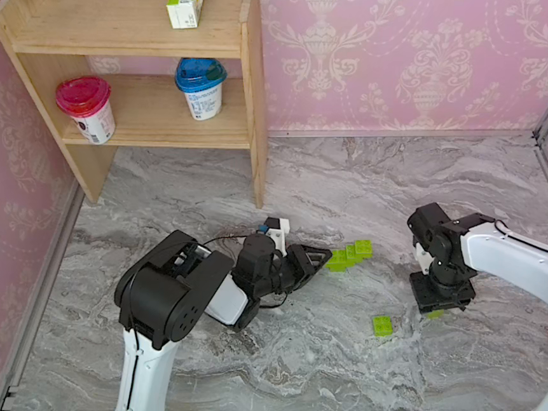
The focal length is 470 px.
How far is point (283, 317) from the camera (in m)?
0.92
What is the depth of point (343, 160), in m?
1.17
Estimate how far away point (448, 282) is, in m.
0.78
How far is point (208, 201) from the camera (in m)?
1.10
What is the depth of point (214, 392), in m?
0.83
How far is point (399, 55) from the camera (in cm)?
107.7
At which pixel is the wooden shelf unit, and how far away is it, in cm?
(103, 67), 110.7 cm
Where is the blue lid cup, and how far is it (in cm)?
(201, 79), 88.9 cm
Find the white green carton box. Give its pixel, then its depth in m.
(185, 1), 0.762 m
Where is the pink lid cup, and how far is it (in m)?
(87, 100), 0.838 m
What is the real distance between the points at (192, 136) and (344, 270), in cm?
41.5
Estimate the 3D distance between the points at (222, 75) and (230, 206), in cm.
31.9
